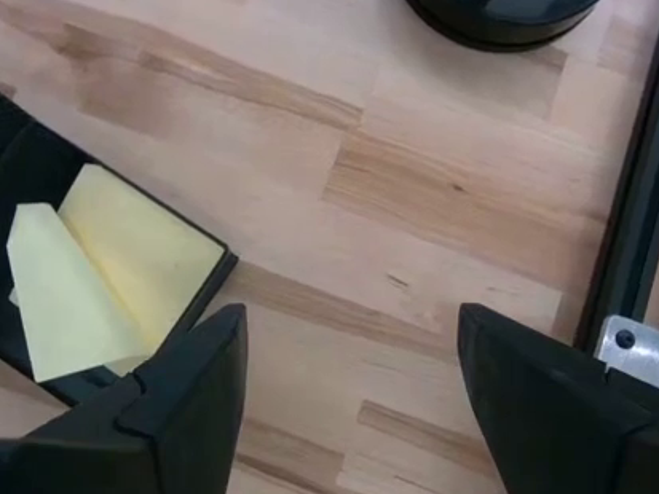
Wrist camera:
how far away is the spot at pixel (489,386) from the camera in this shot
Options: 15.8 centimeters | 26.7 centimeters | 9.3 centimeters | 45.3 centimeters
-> 9.3 centimeters
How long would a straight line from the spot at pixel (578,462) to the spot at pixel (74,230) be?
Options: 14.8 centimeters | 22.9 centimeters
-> 22.9 centimeters
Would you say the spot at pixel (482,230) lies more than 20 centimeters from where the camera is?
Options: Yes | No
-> Yes
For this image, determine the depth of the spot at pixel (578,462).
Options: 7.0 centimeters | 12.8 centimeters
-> 7.0 centimeters
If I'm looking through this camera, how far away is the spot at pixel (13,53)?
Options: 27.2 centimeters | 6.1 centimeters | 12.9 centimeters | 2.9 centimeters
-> 27.2 centimeters
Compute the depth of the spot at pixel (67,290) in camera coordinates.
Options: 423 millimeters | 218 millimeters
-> 218 millimeters
